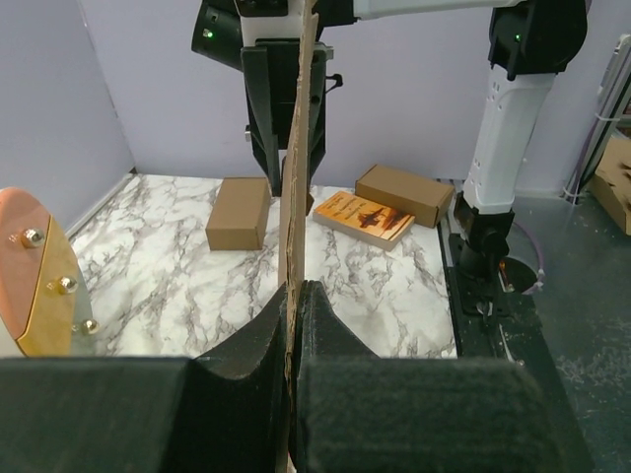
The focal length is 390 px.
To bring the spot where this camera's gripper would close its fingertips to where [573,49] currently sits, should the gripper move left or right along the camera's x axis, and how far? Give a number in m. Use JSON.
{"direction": "right", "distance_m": 0.275}

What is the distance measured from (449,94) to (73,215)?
0.809 metres

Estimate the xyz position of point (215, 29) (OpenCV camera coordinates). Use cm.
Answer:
(-10.1, -20.8, 37.4)

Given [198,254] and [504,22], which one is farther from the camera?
[198,254]

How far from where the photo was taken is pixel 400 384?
0.107ft

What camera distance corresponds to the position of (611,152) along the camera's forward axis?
0.996m

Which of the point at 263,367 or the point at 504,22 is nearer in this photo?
the point at 263,367

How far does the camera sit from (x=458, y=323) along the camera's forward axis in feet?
1.908

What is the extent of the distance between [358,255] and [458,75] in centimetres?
41.1

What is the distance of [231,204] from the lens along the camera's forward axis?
0.746 m

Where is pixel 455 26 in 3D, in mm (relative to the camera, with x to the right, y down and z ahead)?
(251, -395, 701)

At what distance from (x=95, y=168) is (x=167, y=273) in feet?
1.176

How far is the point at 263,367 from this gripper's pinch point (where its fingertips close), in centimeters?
8.2

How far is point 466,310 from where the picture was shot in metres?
0.595

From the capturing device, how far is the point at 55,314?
42.4 cm

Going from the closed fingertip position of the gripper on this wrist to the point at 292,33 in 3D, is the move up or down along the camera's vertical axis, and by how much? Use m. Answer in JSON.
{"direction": "up", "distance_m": 0.194}

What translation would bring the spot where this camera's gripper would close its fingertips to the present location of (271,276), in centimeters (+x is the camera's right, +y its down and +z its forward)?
(-7.4, 4.1, 51.5)

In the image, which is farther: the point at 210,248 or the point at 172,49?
the point at 172,49

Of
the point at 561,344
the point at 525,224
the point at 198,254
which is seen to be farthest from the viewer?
the point at 525,224

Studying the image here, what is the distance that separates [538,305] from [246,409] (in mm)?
666

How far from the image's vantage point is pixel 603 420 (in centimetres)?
46.5

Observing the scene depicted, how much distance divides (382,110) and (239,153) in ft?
1.146

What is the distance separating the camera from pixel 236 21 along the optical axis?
14.70 inches

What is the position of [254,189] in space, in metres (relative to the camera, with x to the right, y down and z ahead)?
(-0.131, -0.106, 0.790)

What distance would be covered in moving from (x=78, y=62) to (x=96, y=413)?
0.953 metres

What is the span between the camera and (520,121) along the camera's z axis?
47.1 cm

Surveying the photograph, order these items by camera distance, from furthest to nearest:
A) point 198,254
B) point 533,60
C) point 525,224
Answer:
point 525,224 > point 198,254 > point 533,60
